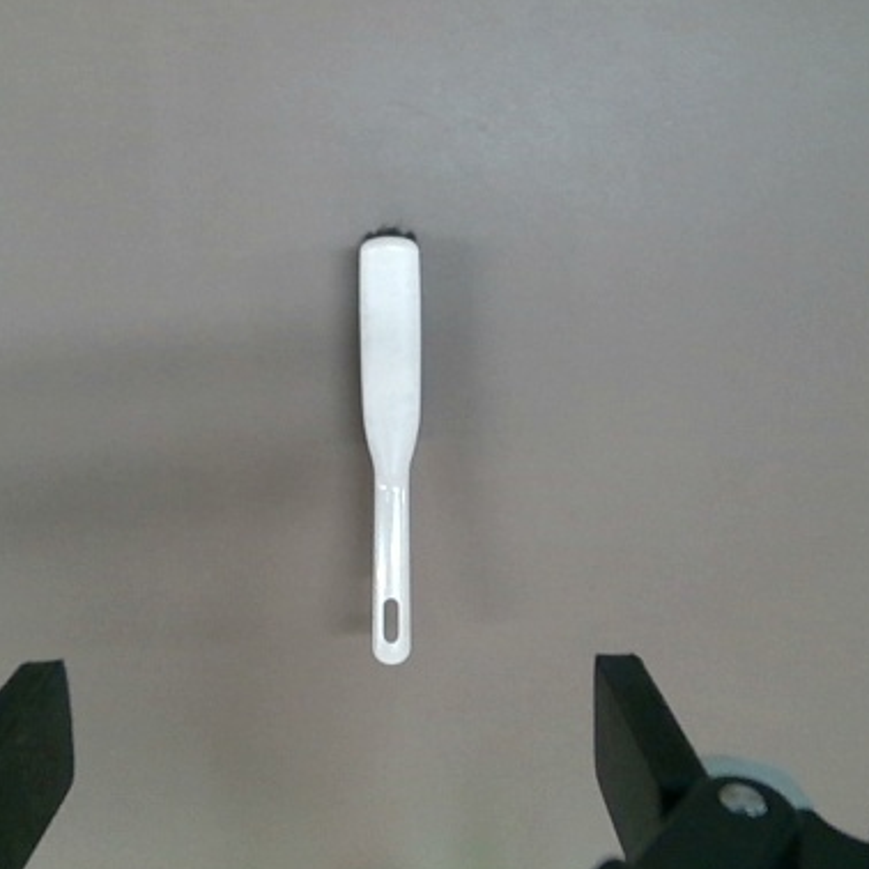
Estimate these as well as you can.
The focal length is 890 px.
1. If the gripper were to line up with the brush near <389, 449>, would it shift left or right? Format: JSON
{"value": "right"}
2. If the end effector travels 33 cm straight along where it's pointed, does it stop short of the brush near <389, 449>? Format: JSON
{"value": true}
